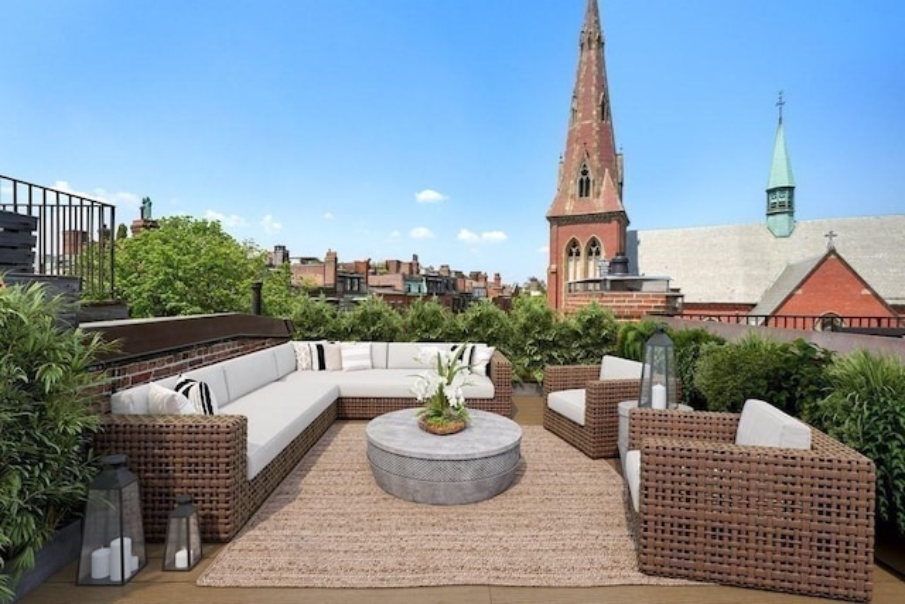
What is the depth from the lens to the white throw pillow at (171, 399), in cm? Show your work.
Opposite edges: (147, 410), (196, 410)
True span across the view ≈ 32.7 cm
Span in pixels = 196 − 147 = 49 px
Focal length ≈ 430 px
Depth = focal length × true span / span in pixels = 430 × 32.7 / 49 = 287.0 cm
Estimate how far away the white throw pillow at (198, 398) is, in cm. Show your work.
Opposite edges: (180, 377), (217, 412)
True span across the view ≈ 37.7 cm
Span in pixels = √((217 − 180)² + (412 − 377)²) = 51 px
Depth = focal length × true span / span in pixels = 430 × 37.7 / 51 = 317.9 cm
